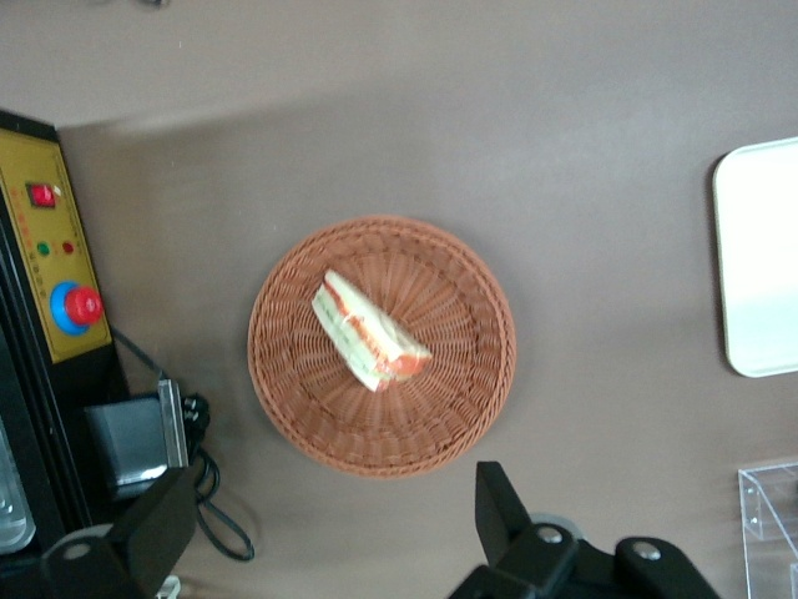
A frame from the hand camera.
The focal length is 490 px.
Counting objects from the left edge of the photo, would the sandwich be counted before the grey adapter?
No.
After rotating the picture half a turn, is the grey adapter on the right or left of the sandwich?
Right.
